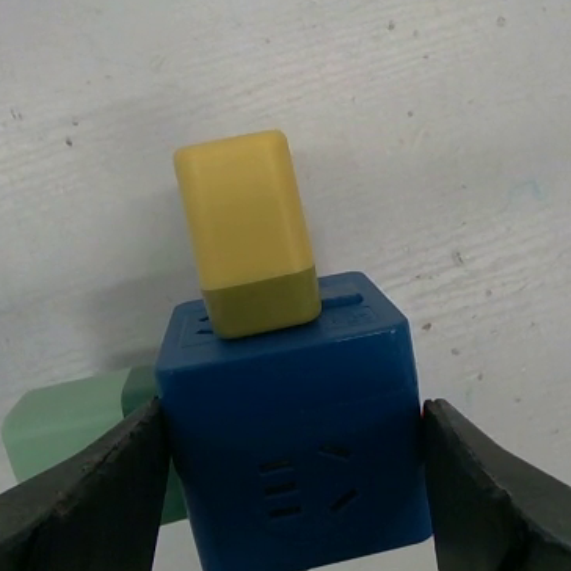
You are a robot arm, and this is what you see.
Q: If a horizontal line sweeps up the photo from its bottom edge, which would it touch first, the yellow block @ (236, 181) or the blue cube socket?
A: The blue cube socket
Q: Sweeping a ruler's edge bottom-to-top across the picture, which object does it meet first, the yellow block @ (236, 181) or the blue cube socket?
A: The blue cube socket
